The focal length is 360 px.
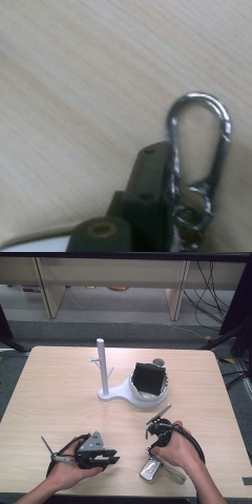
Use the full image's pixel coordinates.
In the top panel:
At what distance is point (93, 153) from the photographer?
134mm

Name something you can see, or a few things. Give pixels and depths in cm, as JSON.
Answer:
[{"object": "carabiner", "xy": [199, 133], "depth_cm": 12.2}]

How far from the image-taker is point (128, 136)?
0.130 metres

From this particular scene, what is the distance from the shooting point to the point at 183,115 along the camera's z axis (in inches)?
4.87

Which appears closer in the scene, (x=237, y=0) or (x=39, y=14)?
(x=237, y=0)

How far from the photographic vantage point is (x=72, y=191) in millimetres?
136

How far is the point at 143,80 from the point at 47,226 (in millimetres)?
65

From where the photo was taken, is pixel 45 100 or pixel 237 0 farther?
pixel 45 100

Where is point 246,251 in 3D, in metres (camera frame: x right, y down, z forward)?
(0.041, 0.043, 0.117)

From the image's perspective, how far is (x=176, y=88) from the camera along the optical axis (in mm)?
125

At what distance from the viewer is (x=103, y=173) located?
0.434 feet

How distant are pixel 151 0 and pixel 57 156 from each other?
0.065 meters

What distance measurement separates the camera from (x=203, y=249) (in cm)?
12.1

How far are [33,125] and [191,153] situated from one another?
0.059 metres

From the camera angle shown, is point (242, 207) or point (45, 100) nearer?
point (242, 207)

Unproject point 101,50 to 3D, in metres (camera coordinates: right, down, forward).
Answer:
(-0.008, -0.027, 0.133)

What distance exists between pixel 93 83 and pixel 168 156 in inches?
2.09

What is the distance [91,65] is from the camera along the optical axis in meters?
0.134
